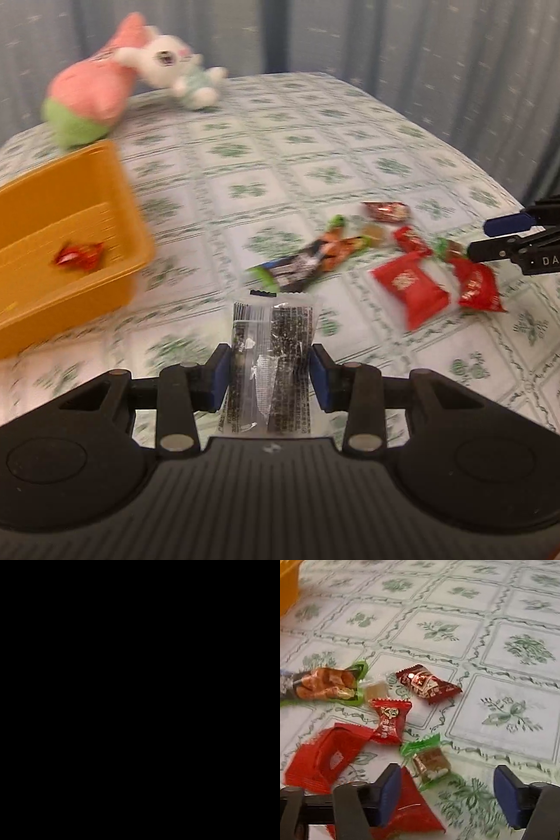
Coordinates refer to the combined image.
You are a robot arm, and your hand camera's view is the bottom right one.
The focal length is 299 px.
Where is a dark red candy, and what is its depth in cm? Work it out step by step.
Position in the image: (428, 683)
Opposite edges: (419, 697), (433, 674)
Apparent span = sqrt((433 - 419)^2 + (697 - 674)^2) = 27 px
Physical span: about 2.2 cm
Distance = focal length * physical span / apparent span = 299 * 2.2 / 27 = 24.4 cm
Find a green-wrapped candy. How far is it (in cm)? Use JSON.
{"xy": [430, 761], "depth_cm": 19.2}
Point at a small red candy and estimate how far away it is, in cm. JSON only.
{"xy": [390, 721], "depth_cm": 21.3}
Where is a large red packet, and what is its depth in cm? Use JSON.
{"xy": [324, 759], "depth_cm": 18.8}
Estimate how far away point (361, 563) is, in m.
0.485
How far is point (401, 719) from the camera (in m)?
0.219
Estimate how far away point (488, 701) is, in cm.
24.5
